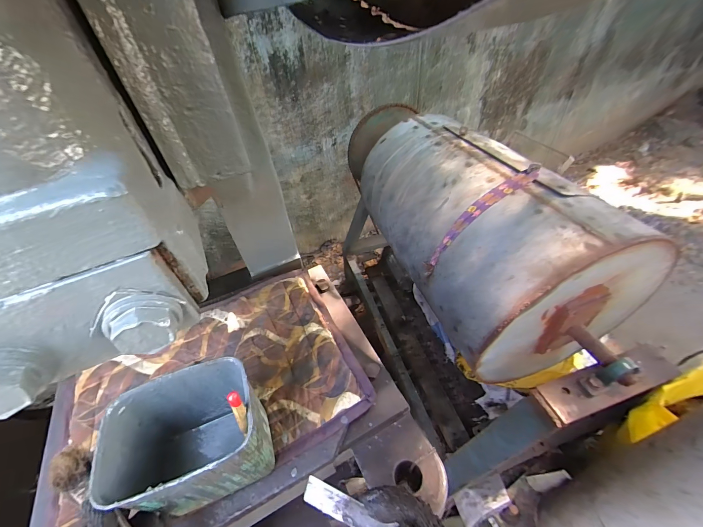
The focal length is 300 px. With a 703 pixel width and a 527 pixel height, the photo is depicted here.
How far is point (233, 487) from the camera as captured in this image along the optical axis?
15.28 inches

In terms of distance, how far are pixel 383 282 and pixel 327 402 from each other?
3.870 ft

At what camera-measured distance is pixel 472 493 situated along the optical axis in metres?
0.89

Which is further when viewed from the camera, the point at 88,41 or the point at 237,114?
the point at 237,114

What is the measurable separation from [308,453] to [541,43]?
235.3cm

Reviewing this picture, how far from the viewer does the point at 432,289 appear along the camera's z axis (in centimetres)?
75.6

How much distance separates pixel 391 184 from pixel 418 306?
0.73m

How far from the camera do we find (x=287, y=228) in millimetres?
640

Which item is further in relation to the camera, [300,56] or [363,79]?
[363,79]

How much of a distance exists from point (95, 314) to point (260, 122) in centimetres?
139.8

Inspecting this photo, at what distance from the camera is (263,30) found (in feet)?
4.06

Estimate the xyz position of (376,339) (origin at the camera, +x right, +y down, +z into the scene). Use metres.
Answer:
(0.130, 0.396, 1.544)

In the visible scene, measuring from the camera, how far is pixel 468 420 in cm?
124.1

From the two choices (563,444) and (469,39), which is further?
(469,39)

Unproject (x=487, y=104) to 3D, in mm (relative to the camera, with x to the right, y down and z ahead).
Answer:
(898, -1048, 1952)

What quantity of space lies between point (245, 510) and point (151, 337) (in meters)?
0.33

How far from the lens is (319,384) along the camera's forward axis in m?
0.50

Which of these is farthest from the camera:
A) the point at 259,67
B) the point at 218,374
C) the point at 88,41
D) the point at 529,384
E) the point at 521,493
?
the point at 259,67

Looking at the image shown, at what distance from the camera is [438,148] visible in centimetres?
85.4

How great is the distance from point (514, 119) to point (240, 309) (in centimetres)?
236.2

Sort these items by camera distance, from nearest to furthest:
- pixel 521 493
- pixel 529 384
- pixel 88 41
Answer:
pixel 88 41 < pixel 521 493 < pixel 529 384

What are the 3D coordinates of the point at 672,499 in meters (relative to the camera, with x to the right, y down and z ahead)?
(0.467, 0.343, 0.430)

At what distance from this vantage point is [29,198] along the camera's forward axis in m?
0.18
